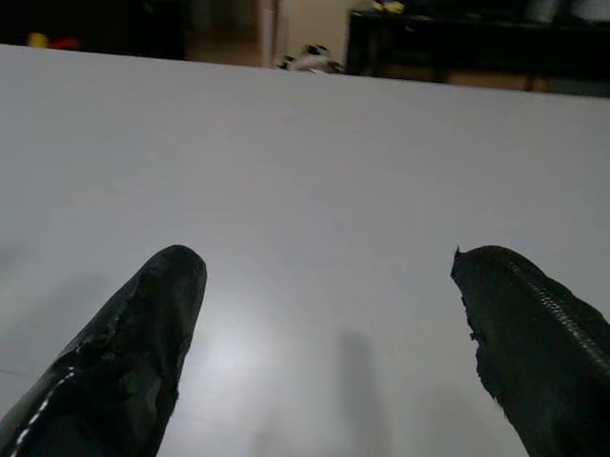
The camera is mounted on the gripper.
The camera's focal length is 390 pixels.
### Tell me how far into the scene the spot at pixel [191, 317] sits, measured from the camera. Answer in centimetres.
I'd say 9.0 centimetres.

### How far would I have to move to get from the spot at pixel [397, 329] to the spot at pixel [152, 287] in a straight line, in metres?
approx 0.154 metres

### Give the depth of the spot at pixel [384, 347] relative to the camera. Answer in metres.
Around 0.192 metres.

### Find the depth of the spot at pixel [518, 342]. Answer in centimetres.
About 7.6 centimetres from the camera.

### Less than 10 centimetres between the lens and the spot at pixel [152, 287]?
yes

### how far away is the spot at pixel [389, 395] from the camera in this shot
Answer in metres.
I'd say 0.170 metres.

